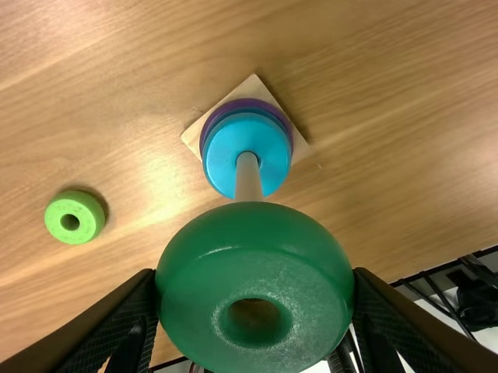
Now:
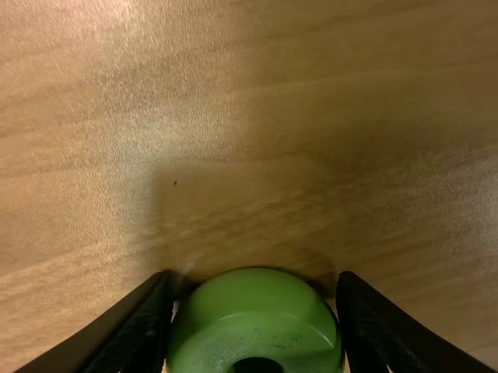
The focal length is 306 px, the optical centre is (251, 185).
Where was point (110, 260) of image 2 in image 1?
[13, 197]
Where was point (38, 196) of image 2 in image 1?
out of view
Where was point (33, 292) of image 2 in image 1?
out of view
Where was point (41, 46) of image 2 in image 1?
out of view
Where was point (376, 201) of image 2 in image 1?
[86, 167]
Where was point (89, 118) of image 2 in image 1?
out of view
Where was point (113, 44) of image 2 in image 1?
out of view
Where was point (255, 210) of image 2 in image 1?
[51, 175]
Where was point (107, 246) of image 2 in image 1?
[11, 192]
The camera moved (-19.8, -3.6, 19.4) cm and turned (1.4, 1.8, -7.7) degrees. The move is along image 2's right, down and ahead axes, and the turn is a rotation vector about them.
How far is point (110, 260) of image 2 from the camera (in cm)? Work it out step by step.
Same point in image 1: (13, 197)
Lens distortion: small
Without the rotation = (13, 197) rotated by (-1.4, -1.8, 7.7) degrees = (-3, 171)
Shift in x = -3 - 110 = -113 px
Pixels from centre = -3 - 251 = -254 px
Depth = (focal length * move right - pixels from centre * move ahead) / shift = (306 * (-19.8) - (-254) * 19.4) / (-113) = (-6058.8 - (-4927.6)) / (-113) = -1131.2 / (-113) = 10.0 cm
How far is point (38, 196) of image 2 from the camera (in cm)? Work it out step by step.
Same point in image 1: out of view, so can't triangulate
Estimated depth: about 8.4 cm
